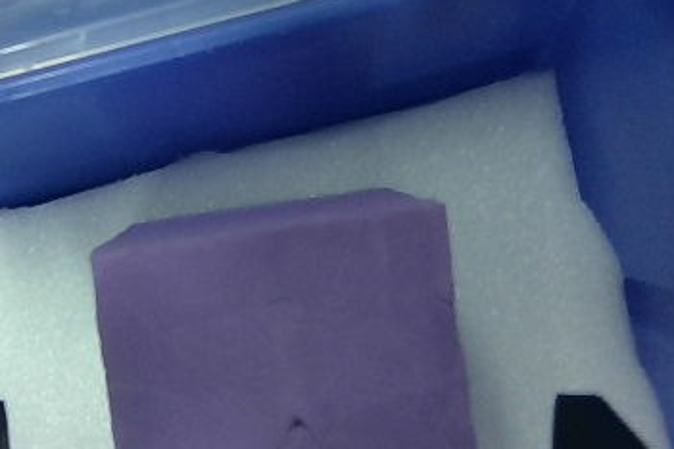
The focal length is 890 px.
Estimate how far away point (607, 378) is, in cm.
20.3
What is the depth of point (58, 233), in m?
0.207
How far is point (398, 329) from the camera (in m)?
0.144
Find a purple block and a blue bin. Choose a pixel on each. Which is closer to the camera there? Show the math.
Purple block: at (287, 371), depth: about 14.4 cm
Blue bin: at (162, 100), depth: about 18.9 cm
Compare the depths: 14.4 < 18.9
Closer: purple block
